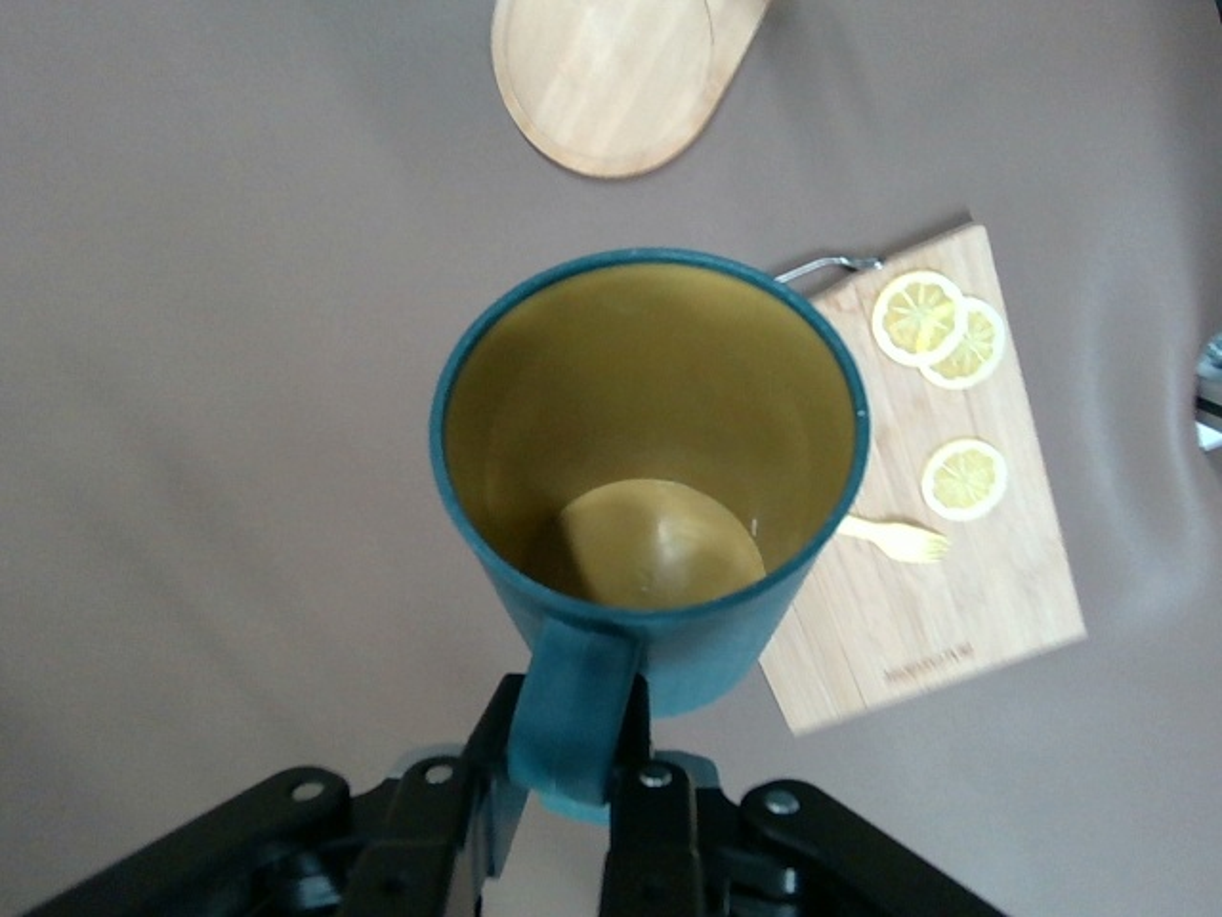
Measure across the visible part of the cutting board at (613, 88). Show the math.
True size ≈ 13.2 cm
Edges: (499, 88), (724, 88)
Size in the image = 724 − 499 = 225 px
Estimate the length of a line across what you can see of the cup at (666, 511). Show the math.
True size ≈ 7.2 cm
Edges: (479, 559), (864, 462)
Size in the image = √((864 − 479)² + (559 − 462)²) = 397 px
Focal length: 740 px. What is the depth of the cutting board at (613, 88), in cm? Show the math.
Depth = focal length × true size ÷ size in the image = 740 × 13.2 ÷ 225 = 43.4 cm
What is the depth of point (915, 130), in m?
0.449
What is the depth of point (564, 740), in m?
0.124
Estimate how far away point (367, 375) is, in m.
0.506
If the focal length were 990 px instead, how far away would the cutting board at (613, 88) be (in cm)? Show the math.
Depth = focal length × true size ÷ size in the image = 990 × 13.2 ÷ 225 = 58.1 cm
